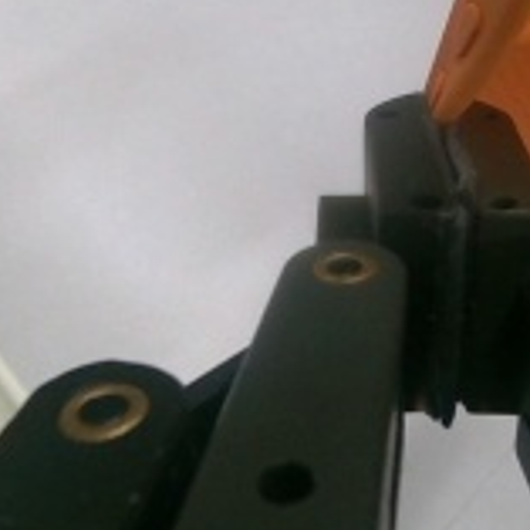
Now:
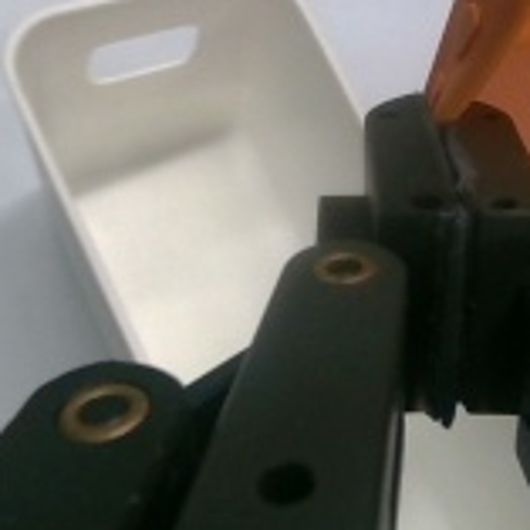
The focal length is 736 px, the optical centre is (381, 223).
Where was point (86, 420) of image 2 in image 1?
on the gripper
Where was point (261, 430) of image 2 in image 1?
on the gripper
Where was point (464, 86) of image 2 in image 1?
on the gripper
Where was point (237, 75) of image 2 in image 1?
out of view
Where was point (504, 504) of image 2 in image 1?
out of view
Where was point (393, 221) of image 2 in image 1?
on the gripper
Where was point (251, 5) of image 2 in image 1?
out of view
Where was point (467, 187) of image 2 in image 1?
on the gripper
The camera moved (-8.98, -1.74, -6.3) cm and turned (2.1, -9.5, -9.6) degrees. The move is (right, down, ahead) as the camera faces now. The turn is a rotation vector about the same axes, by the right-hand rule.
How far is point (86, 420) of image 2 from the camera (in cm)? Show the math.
Same point in image 1: it moves with the camera, so can't triangulate
Depth by eye ≈ 6.4 cm
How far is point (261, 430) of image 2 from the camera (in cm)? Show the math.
Same point in image 1: it moves with the camera, so can't triangulate
Depth by eye ≈ 5.8 cm
